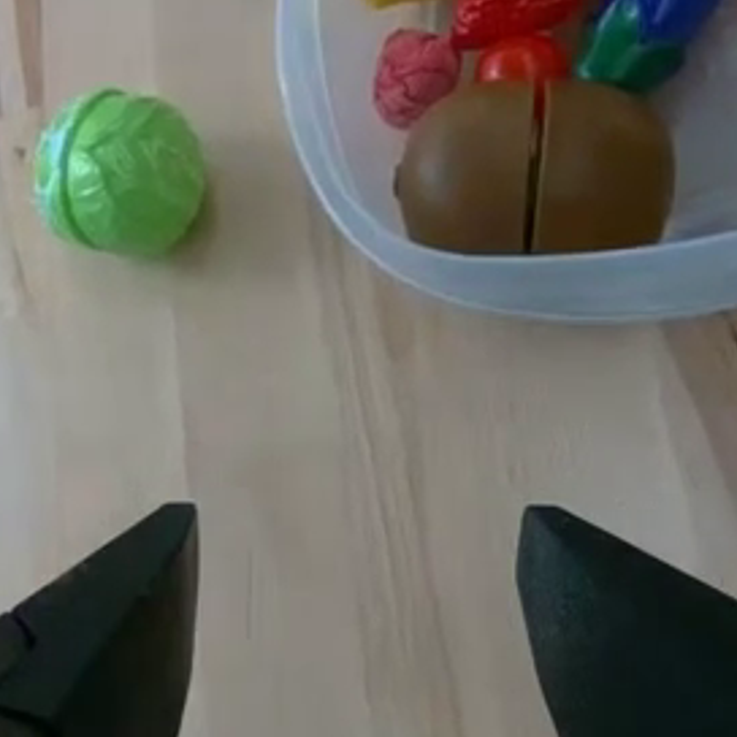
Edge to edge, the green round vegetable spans 5 centimetres.
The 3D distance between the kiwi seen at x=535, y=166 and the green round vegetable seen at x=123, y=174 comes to 11 centimetres.
